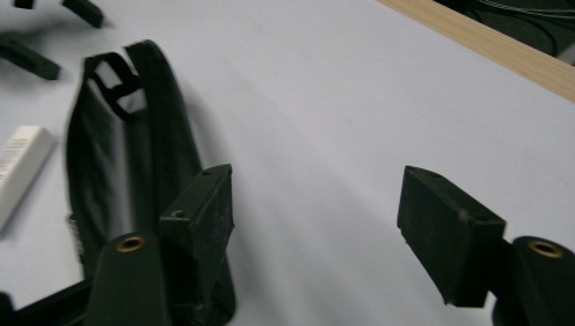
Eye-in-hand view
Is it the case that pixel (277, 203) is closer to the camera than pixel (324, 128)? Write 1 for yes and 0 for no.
1
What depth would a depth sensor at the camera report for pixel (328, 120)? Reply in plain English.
From the viewpoint of this photo, pixel (328, 120) is 0.260 metres away.
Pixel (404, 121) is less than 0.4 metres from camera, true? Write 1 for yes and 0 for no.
1
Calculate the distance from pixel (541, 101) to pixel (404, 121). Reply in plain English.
A string stretched from pixel (541, 101) to pixel (404, 121) would measure 0.133 metres.
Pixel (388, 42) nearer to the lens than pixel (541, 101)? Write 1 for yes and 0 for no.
0
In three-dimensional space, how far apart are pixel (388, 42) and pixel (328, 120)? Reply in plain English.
The real-world distance between pixel (388, 42) and pixel (328, 120) is approximately 0.132 metres.
